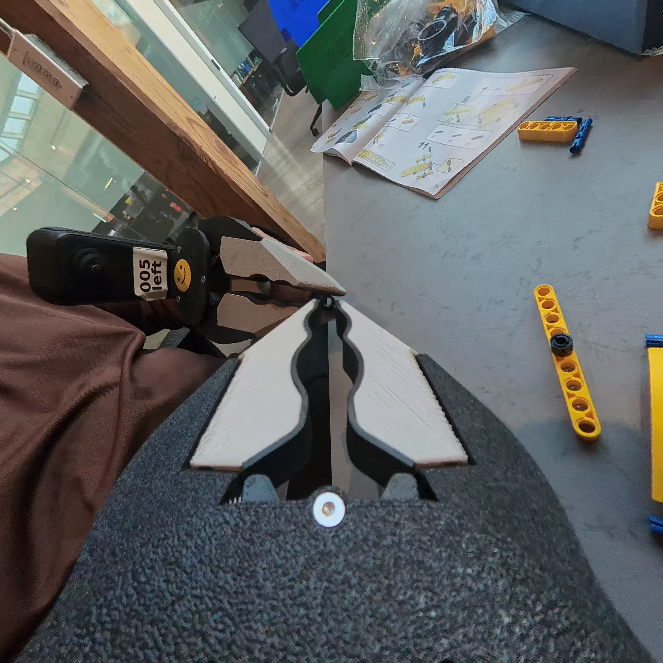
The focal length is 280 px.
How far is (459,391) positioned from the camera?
83mm

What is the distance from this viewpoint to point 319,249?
119.1 centimetres

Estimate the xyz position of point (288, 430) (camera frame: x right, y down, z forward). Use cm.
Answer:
(-1.1, 2.5, 7.0)

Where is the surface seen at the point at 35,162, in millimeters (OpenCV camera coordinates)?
(-3039, -1740, 2858)

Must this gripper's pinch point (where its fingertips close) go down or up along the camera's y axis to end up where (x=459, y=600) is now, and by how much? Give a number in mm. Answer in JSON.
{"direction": "down", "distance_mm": 54}

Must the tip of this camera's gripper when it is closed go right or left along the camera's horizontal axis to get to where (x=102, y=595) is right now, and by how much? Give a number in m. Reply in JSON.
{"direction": "left", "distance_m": 0.036}

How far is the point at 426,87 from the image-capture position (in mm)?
305

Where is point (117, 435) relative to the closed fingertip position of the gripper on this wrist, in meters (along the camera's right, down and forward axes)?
(-0.192, 0.108, 0.097)

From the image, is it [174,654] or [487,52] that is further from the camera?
[487,52]

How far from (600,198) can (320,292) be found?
0.518 ft

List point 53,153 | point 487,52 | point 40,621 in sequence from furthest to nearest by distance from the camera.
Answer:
point 53,153
point 487,52
point 40,621

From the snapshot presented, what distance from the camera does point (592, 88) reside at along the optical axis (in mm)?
186

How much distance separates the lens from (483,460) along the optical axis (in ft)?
0.211

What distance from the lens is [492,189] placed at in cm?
19.8

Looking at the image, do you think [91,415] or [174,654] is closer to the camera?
[174,654]

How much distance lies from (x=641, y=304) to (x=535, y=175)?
0.110 m

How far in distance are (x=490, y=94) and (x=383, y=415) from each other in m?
0.316

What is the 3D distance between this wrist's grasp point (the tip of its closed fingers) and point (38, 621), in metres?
0.307

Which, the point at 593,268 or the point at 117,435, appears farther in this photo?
the point at 117,435

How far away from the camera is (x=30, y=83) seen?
2.751m

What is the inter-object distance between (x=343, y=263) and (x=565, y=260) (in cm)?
16.8

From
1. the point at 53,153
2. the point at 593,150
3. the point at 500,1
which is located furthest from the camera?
the point at 53,153

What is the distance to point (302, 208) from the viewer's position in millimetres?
2241

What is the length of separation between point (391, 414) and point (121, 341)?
368 millimetres

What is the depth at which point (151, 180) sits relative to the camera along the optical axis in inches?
141.22

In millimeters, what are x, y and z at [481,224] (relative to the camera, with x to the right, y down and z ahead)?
(102, -73, 188)

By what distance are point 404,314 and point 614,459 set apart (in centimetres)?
12.1
